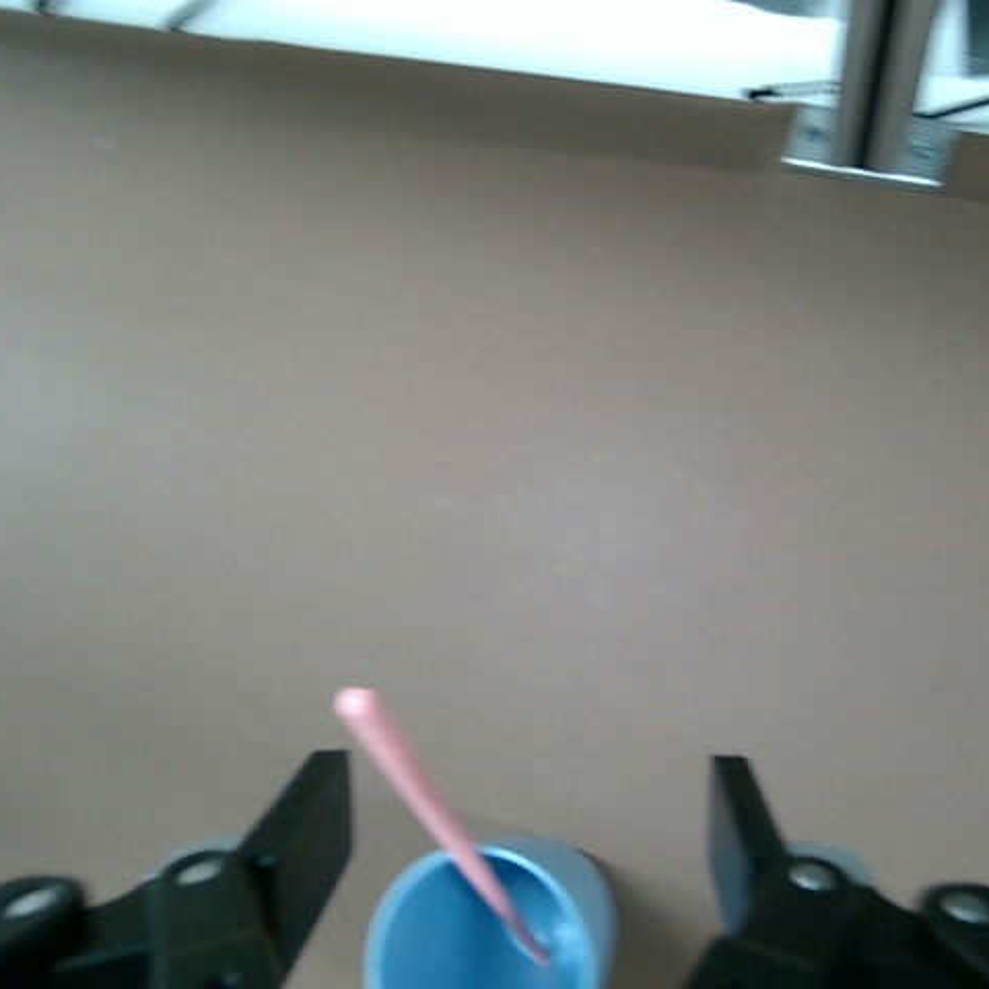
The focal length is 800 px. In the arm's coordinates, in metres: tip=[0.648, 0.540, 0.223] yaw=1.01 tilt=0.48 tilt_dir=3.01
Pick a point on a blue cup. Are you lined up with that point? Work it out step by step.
Blue cup: pixel (433, 936)
Going straight down, the gripper lands at: (664, 771)
Offset right in the image ~ -0.082 m
Offset up in the image ~ -0.059 m
Image right, in the arm's axes = (cos(yaw), sin(yaw)) = (cos(1.01), sin(1.01)) = (0.532, 0.847)
Image up, in the arm's axes = (-sin(yaw), cos(yaw)) = (-0.847, 0.532)
Move = offset right * image right + offset up * image up = -0.082 * (0.532, 0.847) + (-0.059) * (-0.847, 0.532) = (0.006, -0.101) m
New position = tip + move = (0.648, 0.540) + (0.006, -0.101) = (0.654, 0.439) m
Length of the move = sqrt(0.006**2 + (-0.101)**2) = 0.101 m
Lined up (within 0.02 m)? 0.101 >= 0.02, so no
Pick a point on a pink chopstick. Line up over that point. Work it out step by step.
Pink chopstick: pixel (361, 709)
Going straight down, the gripper lands at: (664, 771)
Offset right in the image ~ -0.032 m
Offset up in the image ~ 0.015 m
Image right, in the arm's axes = (cos(yaw), sin(yaw)) = (cos(1.01), sin(1.01)) = (0.532, 0.847)
Image up, in the arm's axes = (-sin(yaw), cos(yaw)) = (-0.847, 0.532)
Move = offset right * image right + offset up * image up = -0.032 * (0.532, 0.847) + 0.015 * (-0.847, 0.532) = (-0.030, -0.019) m
New position = tip + move = (0.648, 0.540) + (-0.030, -0.019) = (0.618, 0.521) m
Length of the move = sqrt((-0.030)**2 + (-0.019)**2) = 0.036 m
Already lined up (within 0.02 m)? 0.036 >= 0.02, so no
